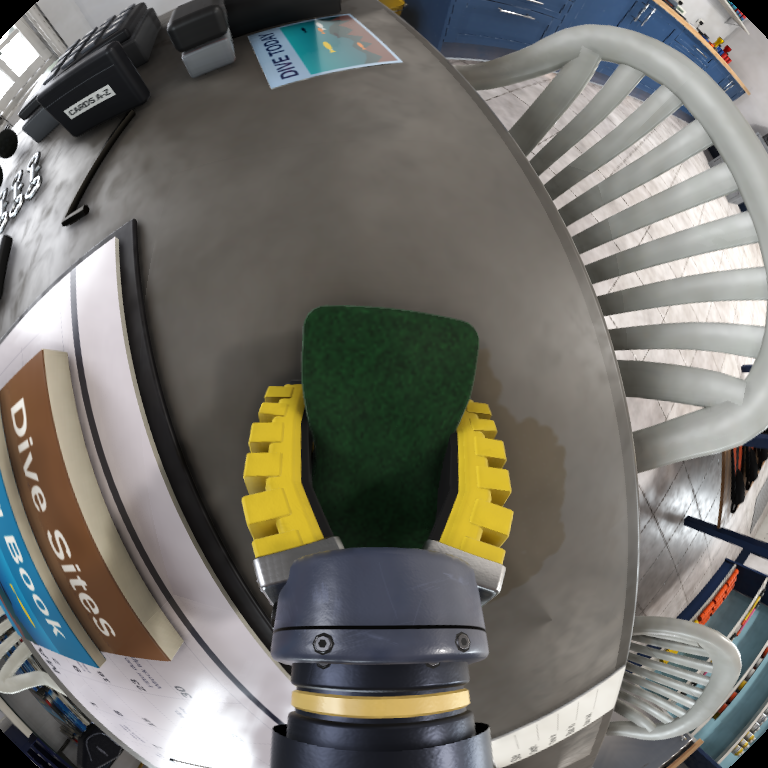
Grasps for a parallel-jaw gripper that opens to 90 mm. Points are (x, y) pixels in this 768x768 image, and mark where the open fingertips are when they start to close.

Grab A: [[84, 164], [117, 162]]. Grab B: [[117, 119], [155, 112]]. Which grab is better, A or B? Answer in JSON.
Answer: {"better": "A", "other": "off_balance"}

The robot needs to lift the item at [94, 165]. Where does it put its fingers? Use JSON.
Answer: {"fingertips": [[77, 176], [116, 164]]}

